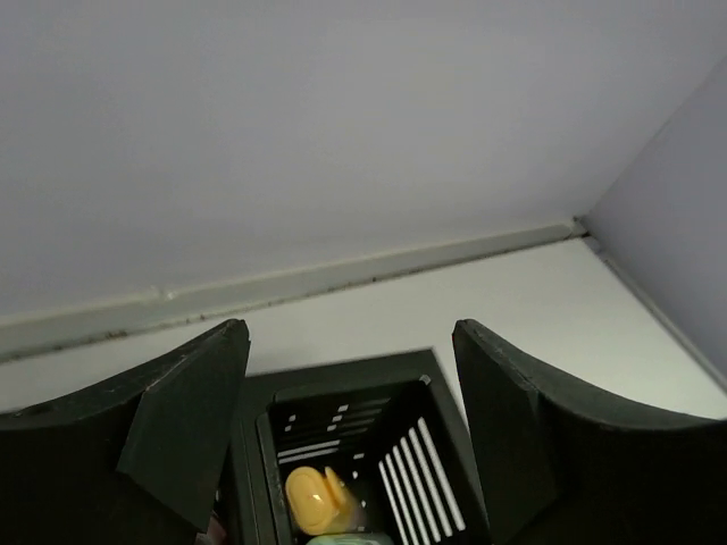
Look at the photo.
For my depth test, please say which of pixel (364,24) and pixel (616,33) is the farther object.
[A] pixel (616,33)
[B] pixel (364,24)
A

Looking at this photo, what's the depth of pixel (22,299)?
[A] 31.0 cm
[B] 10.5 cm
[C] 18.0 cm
A

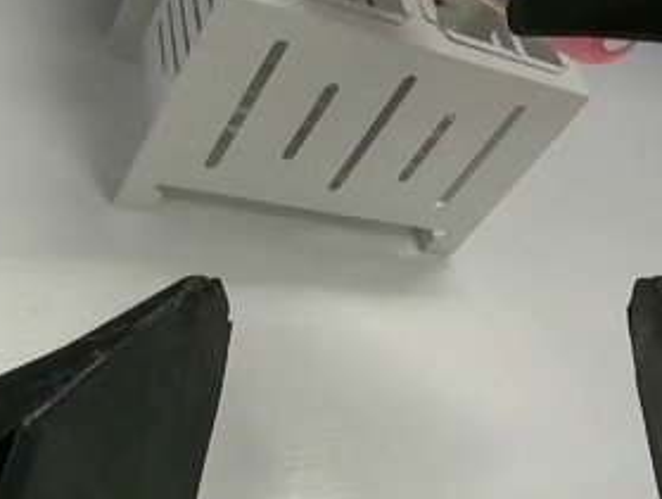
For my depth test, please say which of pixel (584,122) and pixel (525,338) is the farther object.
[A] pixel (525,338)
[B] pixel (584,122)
B

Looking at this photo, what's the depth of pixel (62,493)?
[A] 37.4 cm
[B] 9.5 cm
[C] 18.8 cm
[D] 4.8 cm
B

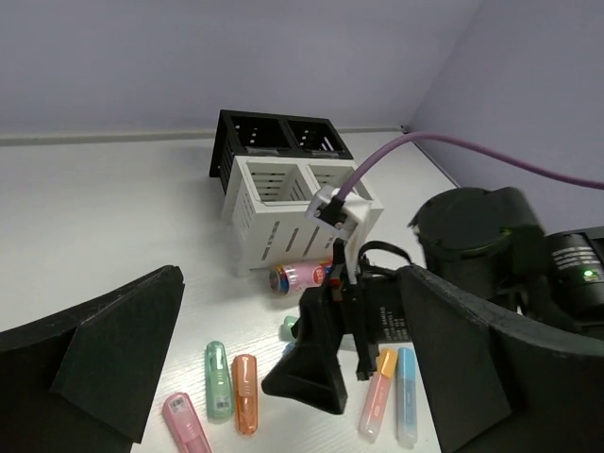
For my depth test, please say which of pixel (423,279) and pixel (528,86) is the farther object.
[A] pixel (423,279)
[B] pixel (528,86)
B

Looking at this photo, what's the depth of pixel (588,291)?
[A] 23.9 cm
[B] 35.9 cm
A

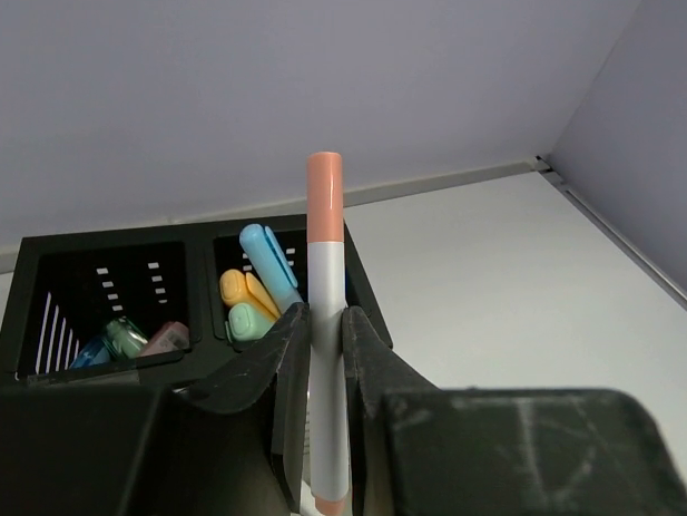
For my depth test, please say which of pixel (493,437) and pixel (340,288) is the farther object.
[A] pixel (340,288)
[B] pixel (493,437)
A

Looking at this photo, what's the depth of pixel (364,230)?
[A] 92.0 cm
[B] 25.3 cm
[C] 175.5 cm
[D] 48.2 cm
D

